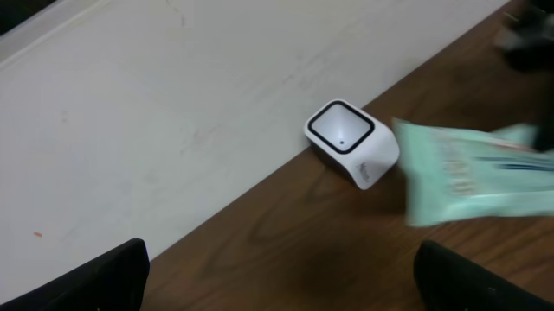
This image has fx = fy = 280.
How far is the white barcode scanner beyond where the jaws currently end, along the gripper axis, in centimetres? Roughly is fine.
Roughly 29 centimeters
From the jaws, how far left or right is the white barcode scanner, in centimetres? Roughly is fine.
11 centimeters right
